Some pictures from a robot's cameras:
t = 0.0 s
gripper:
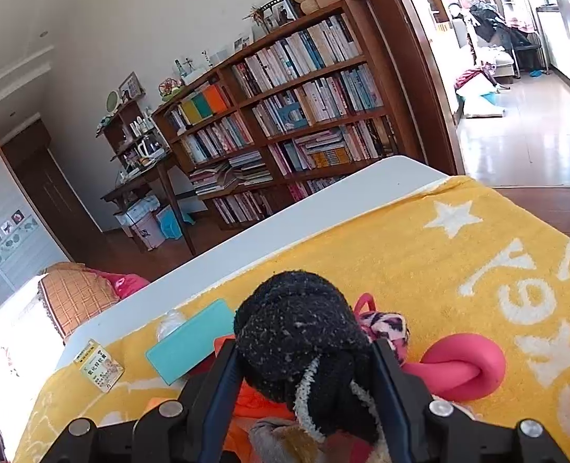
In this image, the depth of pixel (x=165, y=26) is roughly 181.5 cm.
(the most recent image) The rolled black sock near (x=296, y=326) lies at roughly 10.0 cm from the camera.
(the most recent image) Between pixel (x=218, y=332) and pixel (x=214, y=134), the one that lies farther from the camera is pixel (x=214, y=134).
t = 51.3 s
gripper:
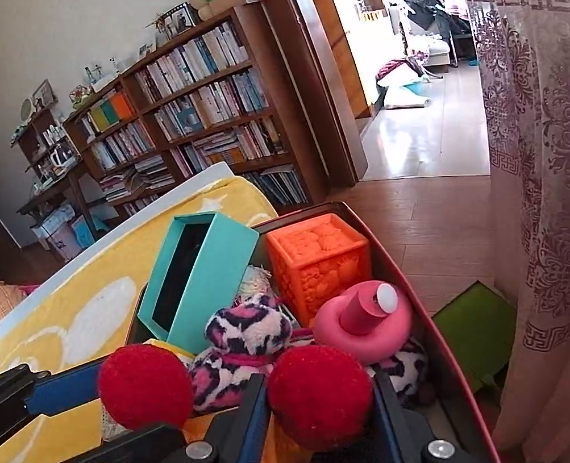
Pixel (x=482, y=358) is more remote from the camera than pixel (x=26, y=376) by 61.8 cm.
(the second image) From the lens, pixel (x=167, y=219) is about 55.8 cm away.
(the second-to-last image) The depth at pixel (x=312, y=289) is 11.7 cm.
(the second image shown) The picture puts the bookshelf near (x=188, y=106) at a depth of 173.3 cm.
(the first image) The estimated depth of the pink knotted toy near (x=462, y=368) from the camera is 13.6 cm.
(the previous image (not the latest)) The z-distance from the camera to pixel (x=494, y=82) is 231.8 cm.
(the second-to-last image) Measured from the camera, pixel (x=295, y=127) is 164.8 cm away.
